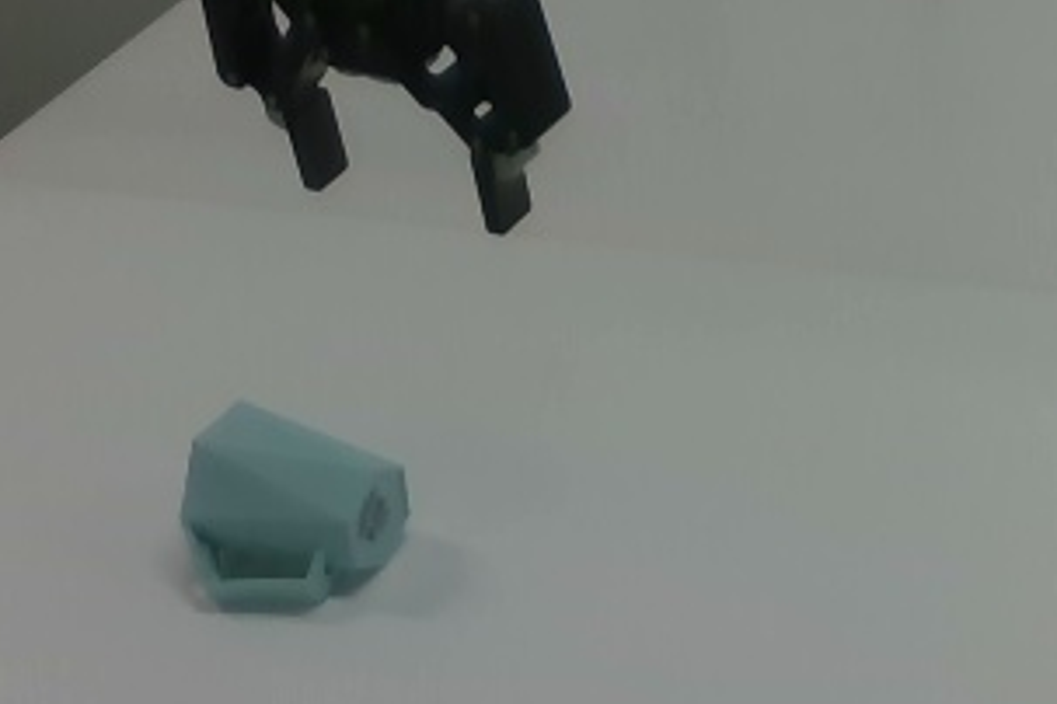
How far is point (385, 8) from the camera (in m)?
0.75
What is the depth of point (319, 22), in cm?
76.5
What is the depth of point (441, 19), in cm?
74.5
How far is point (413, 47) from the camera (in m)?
0.75
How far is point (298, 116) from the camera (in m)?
0.82
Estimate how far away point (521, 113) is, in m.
0.74
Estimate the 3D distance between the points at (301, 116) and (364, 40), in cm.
7.6
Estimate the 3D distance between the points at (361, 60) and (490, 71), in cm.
6.2
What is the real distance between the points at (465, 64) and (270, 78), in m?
0.09
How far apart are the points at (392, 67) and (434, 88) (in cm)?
1.9
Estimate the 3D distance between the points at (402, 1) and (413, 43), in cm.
1.7
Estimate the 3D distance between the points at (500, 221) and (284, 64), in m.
0.10
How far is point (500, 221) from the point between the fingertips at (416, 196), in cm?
5.0
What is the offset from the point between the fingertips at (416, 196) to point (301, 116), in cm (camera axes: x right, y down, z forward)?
-4.5, -3.1, 0.0
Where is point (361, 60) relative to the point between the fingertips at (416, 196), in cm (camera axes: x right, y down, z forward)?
-1.6, -4.6, -4.6
